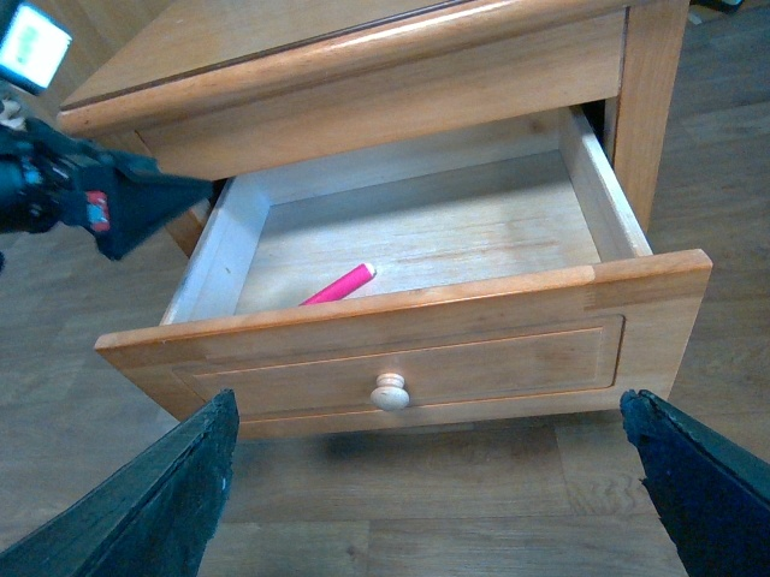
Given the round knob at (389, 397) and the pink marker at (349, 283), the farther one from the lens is the pink marker.
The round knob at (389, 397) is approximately 2.1 cm in width.
